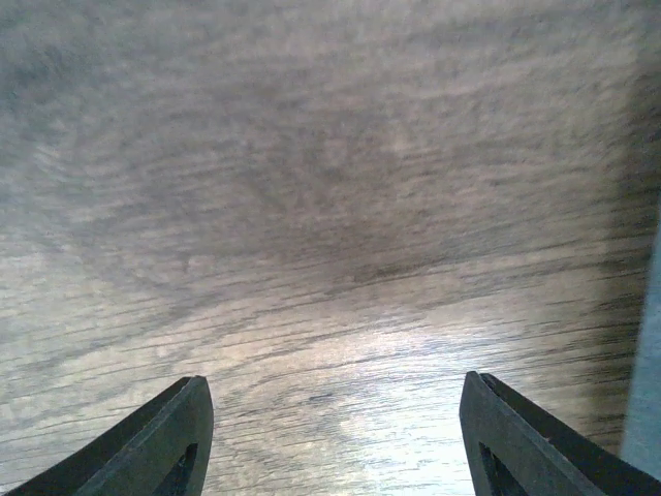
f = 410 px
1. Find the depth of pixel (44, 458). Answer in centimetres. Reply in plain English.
Looking through the camera, pixel (44, 458) is about 15.5 cm away.
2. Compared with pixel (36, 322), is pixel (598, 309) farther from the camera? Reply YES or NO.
NO
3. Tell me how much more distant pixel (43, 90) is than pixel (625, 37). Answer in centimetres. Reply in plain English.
With pixel (625, 37) set to zero depth, pixel (43, 90) sits at 2.4 cm.
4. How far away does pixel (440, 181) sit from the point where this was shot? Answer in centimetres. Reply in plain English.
The camera is separated from pixel (440, 181) by 12.1 cm.
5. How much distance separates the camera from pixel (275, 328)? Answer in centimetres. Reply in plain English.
The distance from the camera to pixel (275, 328) comes out to 13.5 cm.
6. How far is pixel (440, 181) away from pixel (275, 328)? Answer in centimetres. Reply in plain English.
The straight-line distance between pixel (440, 181) and pixel (275, 328) is 7.1 cm.
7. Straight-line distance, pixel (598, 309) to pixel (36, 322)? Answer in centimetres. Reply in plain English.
A string stretched from pixel (598, 309) to pixel (36, 322) would measure 19.1 cm.
